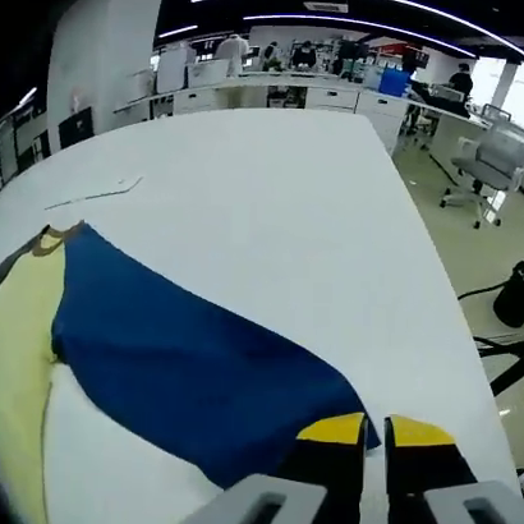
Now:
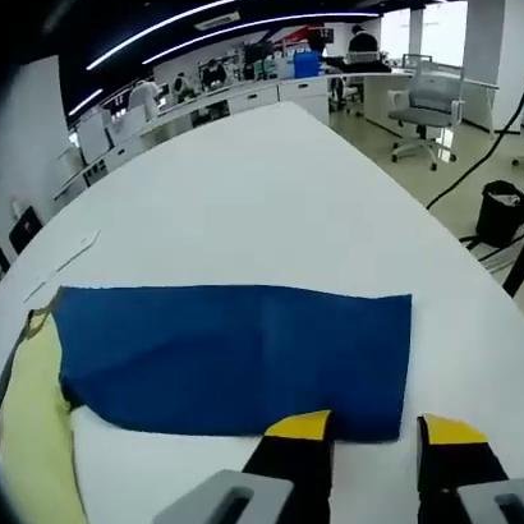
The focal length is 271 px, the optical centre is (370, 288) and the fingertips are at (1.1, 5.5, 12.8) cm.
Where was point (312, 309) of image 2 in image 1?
[296, 366]
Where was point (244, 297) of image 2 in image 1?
[248, 337]
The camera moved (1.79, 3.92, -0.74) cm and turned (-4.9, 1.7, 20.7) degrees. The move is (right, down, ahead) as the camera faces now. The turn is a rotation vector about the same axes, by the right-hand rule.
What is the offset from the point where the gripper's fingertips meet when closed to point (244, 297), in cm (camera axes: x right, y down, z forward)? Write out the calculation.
Match in image 1: (248, 337)
Lens distortion: too large to triangulate
Estimated depth ≈ 17.5 cm
Right of the camera ≈ -8.8 cm
Down from the camera ≈ 0.6 cm
Offset = (right, down, depth) − fingertips = (-8.8, 0.6, 17.5) − (1.1, 5.5, 12.8) = (-9.9, -4.9, 4.7) cm
Between the fingers? no
